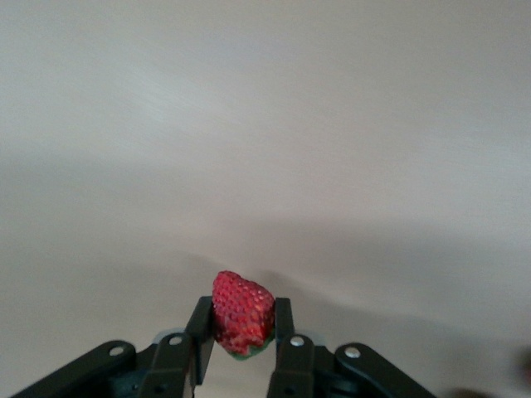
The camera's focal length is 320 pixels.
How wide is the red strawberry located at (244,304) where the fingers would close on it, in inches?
1.1 inches
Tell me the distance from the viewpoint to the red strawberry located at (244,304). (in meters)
0.142 meters
